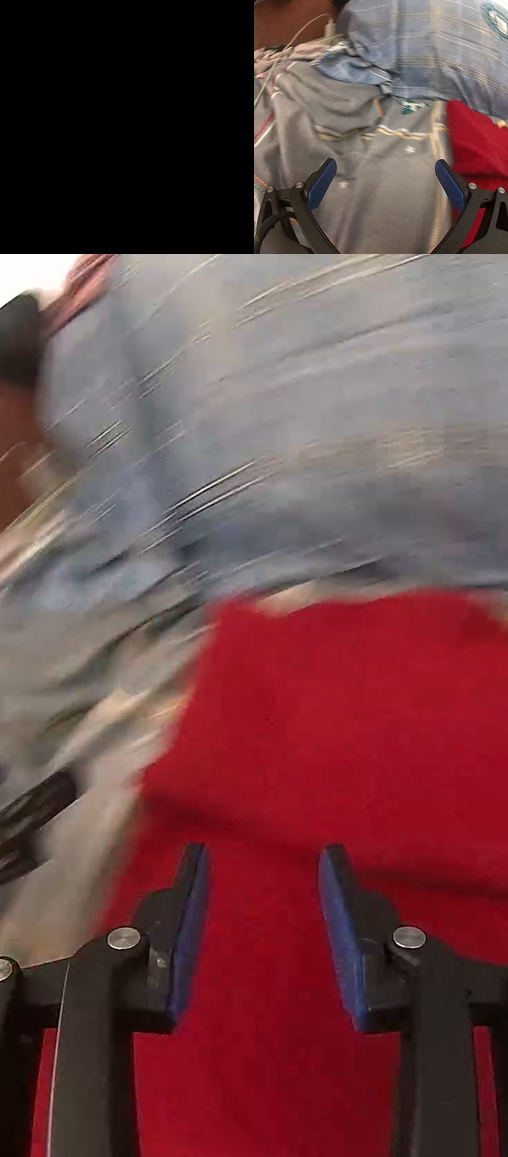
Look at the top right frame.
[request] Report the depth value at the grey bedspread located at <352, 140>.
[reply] Around 20.4 centimeters.
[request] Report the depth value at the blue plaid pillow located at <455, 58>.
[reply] Around 23.2 centimeters.
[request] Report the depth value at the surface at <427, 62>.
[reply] Around 26.6 centimeters.
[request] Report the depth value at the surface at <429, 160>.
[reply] Around 16.3 centimeters.
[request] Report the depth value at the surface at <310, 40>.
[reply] Around 27.4 centimeters.
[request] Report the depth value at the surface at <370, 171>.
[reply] Around 15.2 centimeters.
